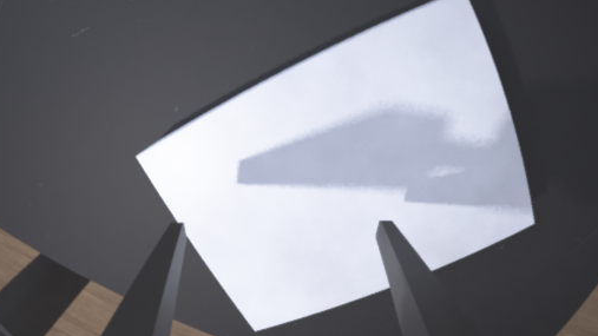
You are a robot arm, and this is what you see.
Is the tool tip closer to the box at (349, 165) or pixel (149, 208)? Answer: The box.
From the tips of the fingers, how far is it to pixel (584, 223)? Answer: 0.247 meters.
